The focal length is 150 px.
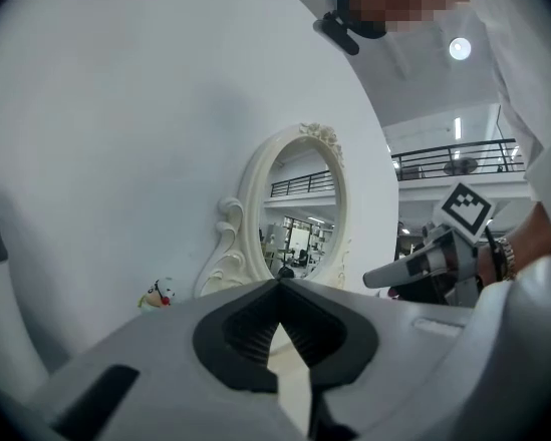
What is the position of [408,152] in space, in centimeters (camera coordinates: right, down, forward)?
(342.5, -165.6, 289.5)

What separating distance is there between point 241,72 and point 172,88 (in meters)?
0.243

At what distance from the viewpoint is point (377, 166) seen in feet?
3.516

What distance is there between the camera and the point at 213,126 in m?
0.353

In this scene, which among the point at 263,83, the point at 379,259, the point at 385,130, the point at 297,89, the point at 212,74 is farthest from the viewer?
the point at 385,130

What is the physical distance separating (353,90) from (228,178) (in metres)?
1.305

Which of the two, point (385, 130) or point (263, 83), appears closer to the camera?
point (263, 83)

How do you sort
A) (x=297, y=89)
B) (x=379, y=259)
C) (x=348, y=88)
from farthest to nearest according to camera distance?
1. (x=379, y=259)
2. (x=348, y=88)
3. (x=297, y=89)

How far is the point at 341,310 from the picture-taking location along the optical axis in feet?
0.212

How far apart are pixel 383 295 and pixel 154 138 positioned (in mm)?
1753

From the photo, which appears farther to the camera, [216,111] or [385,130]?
[385,130]

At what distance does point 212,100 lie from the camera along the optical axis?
337mm

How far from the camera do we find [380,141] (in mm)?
1200

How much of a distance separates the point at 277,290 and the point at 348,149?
894 mm

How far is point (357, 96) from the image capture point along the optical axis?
0.930 meters

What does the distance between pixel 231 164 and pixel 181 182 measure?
0.474 feet

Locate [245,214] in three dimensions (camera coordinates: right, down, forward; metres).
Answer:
(-0.078, -0.014, 0.387)

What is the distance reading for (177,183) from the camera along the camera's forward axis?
32.2cm

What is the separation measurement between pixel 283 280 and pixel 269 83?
0.641 meters

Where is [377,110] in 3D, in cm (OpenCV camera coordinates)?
(291.0, -302.9, 314.0)

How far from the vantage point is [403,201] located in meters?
2.853

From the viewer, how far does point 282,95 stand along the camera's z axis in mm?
475

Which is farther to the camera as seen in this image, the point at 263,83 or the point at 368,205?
the point at 368,205
